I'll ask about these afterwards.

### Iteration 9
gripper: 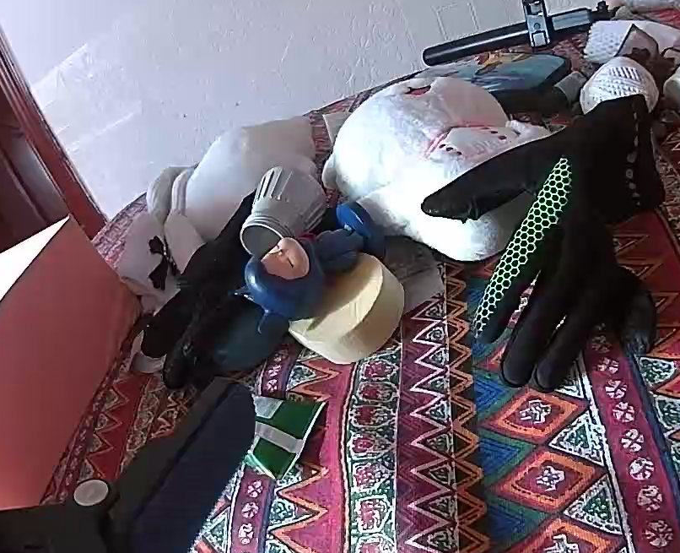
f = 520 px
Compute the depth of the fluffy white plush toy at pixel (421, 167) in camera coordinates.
32.7 cm.
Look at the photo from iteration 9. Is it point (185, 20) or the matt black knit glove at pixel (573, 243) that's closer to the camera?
The matt black knit glove at pixel (573, 243).
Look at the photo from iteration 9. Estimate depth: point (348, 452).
25.8 cm.

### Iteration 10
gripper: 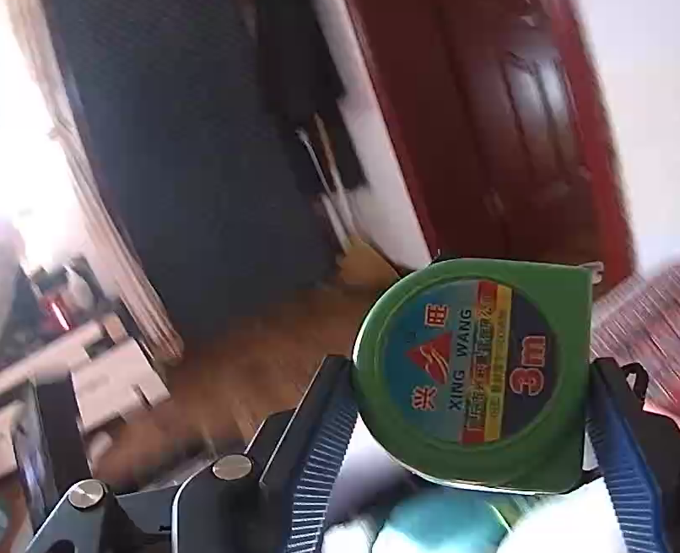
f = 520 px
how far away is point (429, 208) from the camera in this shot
165.4 cm.
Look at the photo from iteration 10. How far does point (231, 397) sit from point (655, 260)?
142.6 cm.
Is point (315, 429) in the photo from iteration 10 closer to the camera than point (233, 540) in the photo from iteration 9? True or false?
True.
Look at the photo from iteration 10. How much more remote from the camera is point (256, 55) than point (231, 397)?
27.5 cm.
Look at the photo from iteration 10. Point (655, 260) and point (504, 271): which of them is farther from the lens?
Point (655, 260).
